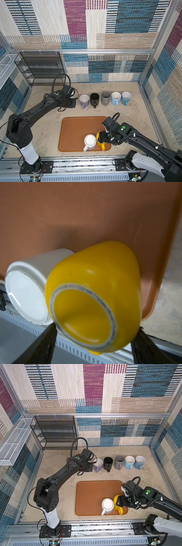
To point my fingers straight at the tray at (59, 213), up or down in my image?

In this camera frame, the fingers aim at the tray at (59, 213) once they move up.

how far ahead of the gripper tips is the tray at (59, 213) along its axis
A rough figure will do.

Measured along the approach axis, the fingertips are short of the tray at (59, 213) by 0.12 m.

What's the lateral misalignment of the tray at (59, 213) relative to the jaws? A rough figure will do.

The lateral move that lines the hand up with the tray at (59, 213) is 0.05 m to the left.

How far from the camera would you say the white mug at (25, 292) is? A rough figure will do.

Measured from the camera, the white mug at (25, 292) is 0.12 m away.

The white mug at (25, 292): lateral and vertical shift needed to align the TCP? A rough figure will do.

Lining the jaws up with the white mug at (25, 292) requires a translation of 0.08 m to the left and 0.02 m up.

